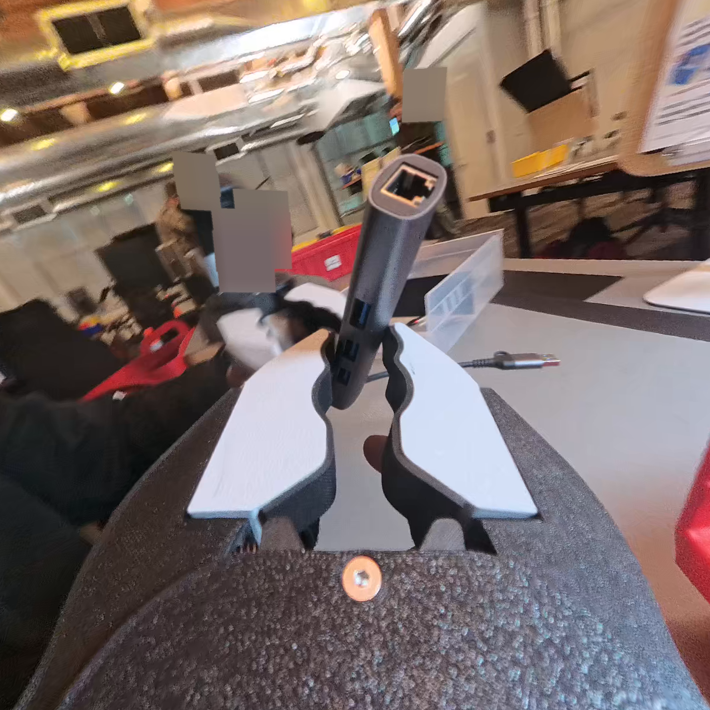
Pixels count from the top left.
the point at <375, 275>-to-grey table near <601, 405> depth gap: 0.198 m
Distance (the grey table near <601, 405>, the point at <519, 476>): 0.280 m
est. distance the point at <341, 349> to the point at <29, 570>: 0.327 m
